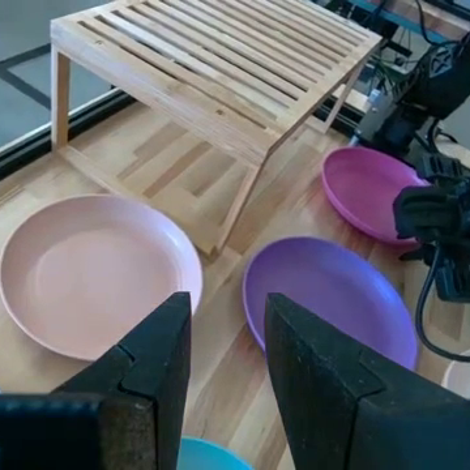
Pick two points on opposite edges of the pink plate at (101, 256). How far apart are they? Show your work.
Physical span ≈ 19.2 cm
Edges: (9, 313), (180, 229)
Apparent span = √((180 - 9)² + (313 - 229)²) = 191 px
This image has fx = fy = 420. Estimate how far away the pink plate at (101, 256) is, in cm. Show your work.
Distance from the camera = focal length × physical span / apparent span = 420 × 19.2 / 191 = 42.2 cm
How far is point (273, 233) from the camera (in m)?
0.54
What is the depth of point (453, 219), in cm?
44.0
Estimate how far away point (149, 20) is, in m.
0.47
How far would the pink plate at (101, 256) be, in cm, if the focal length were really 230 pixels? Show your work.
Distance from the camera = focal length × physical span / apparent span = 230 × 19.2 / 191 = 23.1 cm
